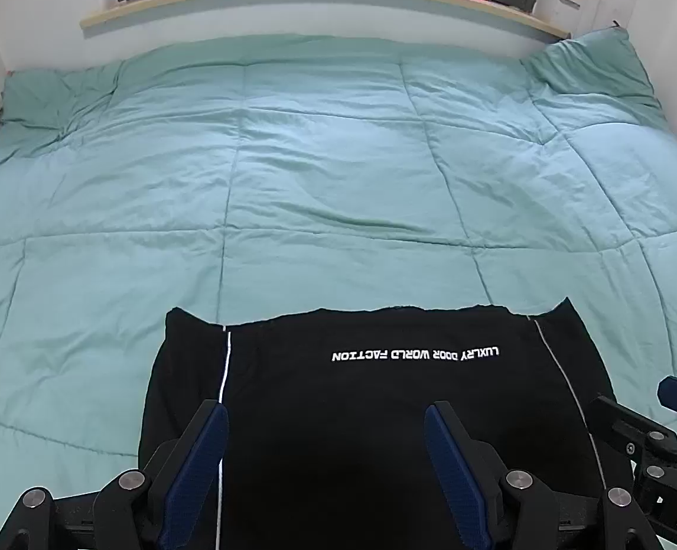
1. Checking: how far is pixel [463, 445] from my camera right now? [centimetres] Return JSON.
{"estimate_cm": 8.8}
2. Point to a black garment. Return JSON.
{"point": [373, 439]}
3. dist pixel [50, 135] to pixel [598, 147]? [centimetres] Return JSON.
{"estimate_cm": 126.5}
